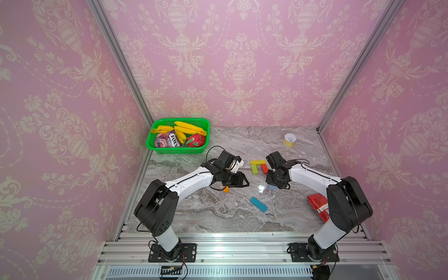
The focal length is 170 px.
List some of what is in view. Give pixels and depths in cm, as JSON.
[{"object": "lime green block", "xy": [253, 164], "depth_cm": 103.3}, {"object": "lower yellow banana", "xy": [181, 138], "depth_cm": 111.3}, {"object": "green plastic basket", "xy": [151, 141], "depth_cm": 107.5}, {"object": "red dragon fruit", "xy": [194, 140], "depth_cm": 105.3}, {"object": "yellow white can", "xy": [289, 138], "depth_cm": 109.9}, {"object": "purple snack packet", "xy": [170, 140], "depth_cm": 107.4}]
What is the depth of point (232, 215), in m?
0.86
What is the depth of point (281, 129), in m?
1.23
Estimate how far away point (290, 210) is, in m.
0.88
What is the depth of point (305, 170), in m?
0.61
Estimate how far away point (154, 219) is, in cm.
45.8
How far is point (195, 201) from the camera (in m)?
0.90
